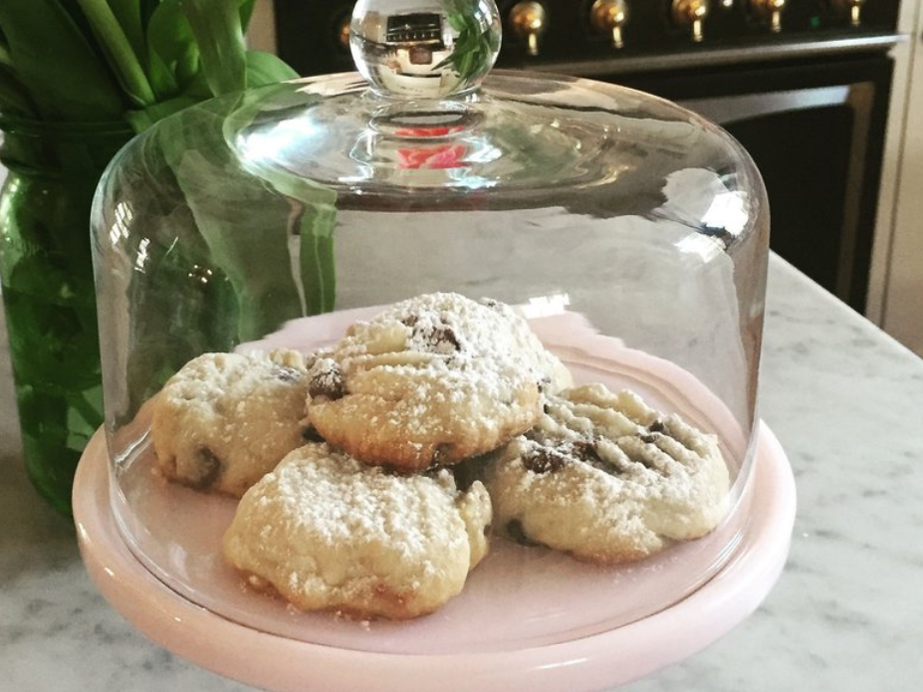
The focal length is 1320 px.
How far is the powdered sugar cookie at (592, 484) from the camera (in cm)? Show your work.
Opposite edges: (483, 473), (730, 473)
Physical span: about 9.0 cm
Apparent span = 730 - 483 = 247 px
Depth = focal length * physical span / apparent span = 1320 * 9.0 / 247 = 48.1 cm
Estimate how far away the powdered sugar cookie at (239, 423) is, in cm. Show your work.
Opposite edges: (150, 423), (306, 424)
Physical span: about 6.2 cm
Apparent span = sqrt((306 - 150)^2 + (424 - 423)^2) = 156 px
Depth = focal length * physical span / apparent span = 1320 * 6.2 / 156 = 52.5 cm
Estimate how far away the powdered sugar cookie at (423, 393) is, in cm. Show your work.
Opposite edges: (308, 382), (571, 382)
Physical span: about 9.7 cm
Apparent span = 571 - 308 = 263 px
Depth = focal length * physical span / apparent span = 1320 * 9.7 / 263 = 48.7 cm
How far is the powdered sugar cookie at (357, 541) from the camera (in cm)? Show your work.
Opposite edges: (237, 504), (483, 556)
Physical span: about 8.5 cm
Apparent span = sqrt((483 - 237)^2 + (556 - 504)^2) = 251 px
Depth = focal length * physical span / apparent span = 1320 * 8.5 / 251 = 44.7 cm
